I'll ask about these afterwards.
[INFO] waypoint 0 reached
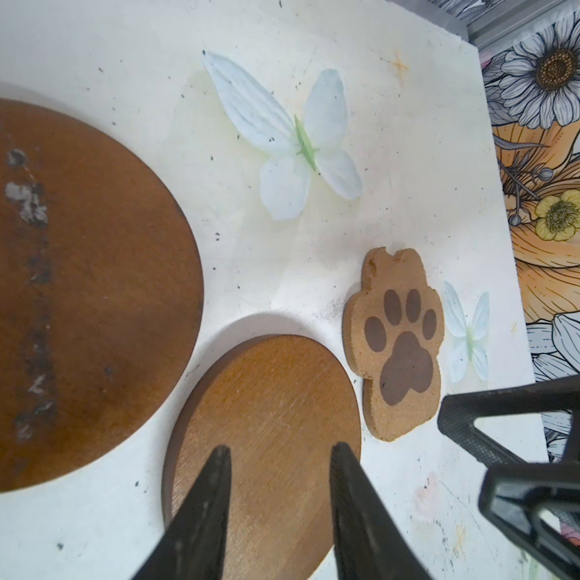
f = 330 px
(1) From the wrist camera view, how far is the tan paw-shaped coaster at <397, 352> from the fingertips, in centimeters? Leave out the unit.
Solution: 15.3
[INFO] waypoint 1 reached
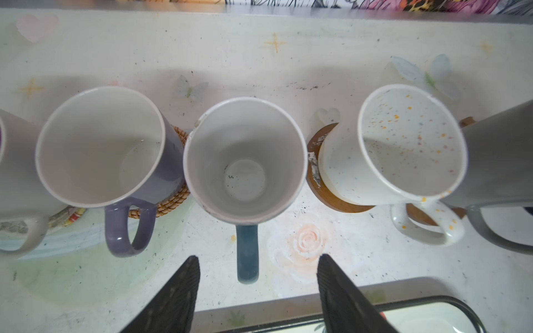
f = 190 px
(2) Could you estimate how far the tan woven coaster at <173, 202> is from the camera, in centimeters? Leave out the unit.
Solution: 21.2
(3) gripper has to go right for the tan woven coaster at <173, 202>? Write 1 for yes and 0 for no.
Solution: 0
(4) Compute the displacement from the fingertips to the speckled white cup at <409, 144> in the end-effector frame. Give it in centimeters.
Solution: 15.3 right / 1.7 up / 11.2 forward
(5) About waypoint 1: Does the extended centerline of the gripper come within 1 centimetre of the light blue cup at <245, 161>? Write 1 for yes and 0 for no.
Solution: 0
